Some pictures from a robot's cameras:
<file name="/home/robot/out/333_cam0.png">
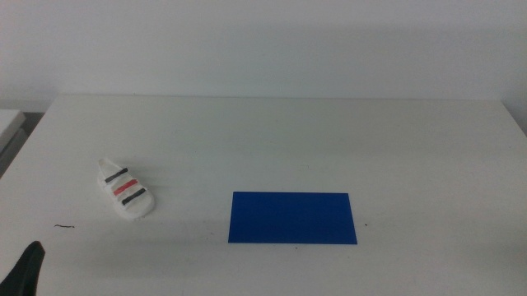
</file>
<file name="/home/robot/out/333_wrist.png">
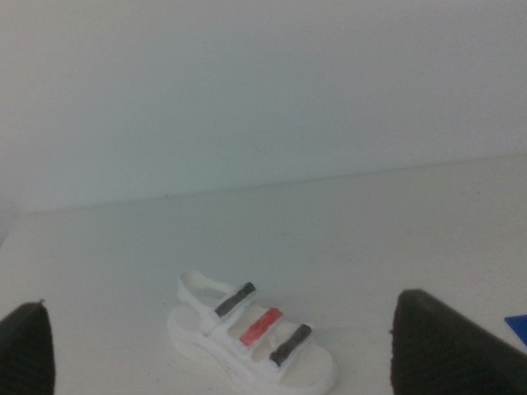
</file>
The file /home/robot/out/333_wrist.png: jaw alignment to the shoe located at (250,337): right by 2.6cm, then down by 15.1cm
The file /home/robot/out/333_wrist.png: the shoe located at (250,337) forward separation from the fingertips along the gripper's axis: 20.4cm
